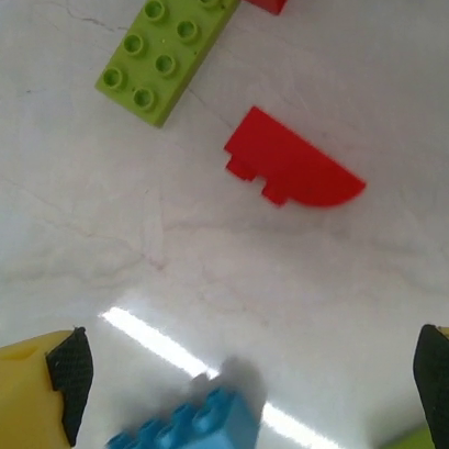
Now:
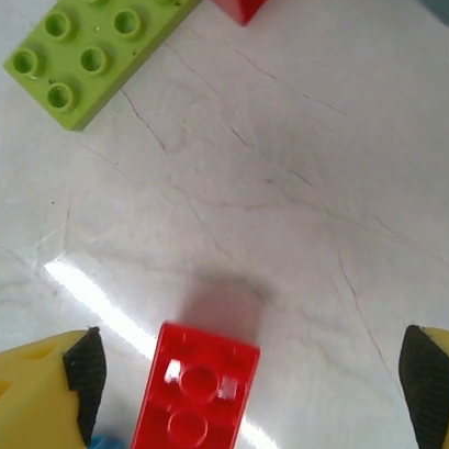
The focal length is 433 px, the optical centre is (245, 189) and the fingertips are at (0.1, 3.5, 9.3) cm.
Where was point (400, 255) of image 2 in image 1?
out of view
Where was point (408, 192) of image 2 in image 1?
[446, 119]
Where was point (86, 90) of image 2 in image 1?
[162, 90]
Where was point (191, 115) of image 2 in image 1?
[248, 95]
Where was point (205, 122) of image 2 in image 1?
[261, 97]
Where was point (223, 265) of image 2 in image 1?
[298, 214]
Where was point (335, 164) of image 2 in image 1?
[377, 108]
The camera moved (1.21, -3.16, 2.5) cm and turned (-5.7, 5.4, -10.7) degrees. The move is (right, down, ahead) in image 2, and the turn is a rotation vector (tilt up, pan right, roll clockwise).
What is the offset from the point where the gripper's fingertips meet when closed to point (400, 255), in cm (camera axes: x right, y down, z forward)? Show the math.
Same point in image 1: out of view, so can't triangulate
Depth by eye: about 14.9 cm
Right of the camera = (x - centre x) * depth / focal length = (400 - 245) * 14.9 / 433 = 5.3 cm
Down from the camera = (y - centre y) * depth / focal length = (255 - 189) * 14.9 / 433 = 2.3 cm
Offset = (right, down, depth) - fingertips = (5.3, 2.3, 14.9) - (0.1, 3.5, 9.3) = (5.2, -1.2, 5.6) cm
Would closing now pinch that exact spot? no
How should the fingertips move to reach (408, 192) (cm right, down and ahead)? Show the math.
Same point in image 1: (446, 119)
Lens distortion: small
Without the rotation = (446, 119) rotated by (5.7, -5.4, 10.7) degrees = (414, 112)
Parallax in y = 112 - 192 = -80 px
Pixels from centre = 112 - 189 = -77 px
Depth = (focal length * move down - pixels from centre * move ahead) / parallax = (433 * (-3.16) - (-77) * 2.5) / (-80) = (-1368.28 - (-192.5)) / (-80) = -1175.78 / (-80) = 14.7 cm
Right of the camera = (x - centre x) * depth / focal length = (408 - 245) * 14.7 / 433 = 5.5 cm
Down from the camera = (y - centre y) * depth / focal length = (192 - 189) * 14.7 / 433 = 0.1 cm
Offset = (right, down, depth) - fingertips = (5.5, 0.1, 14.7) - (0.1, 3.5, 9.3) = (5.4, -3.4, 5.4) cm
Would closing now pinch that exact spot? no
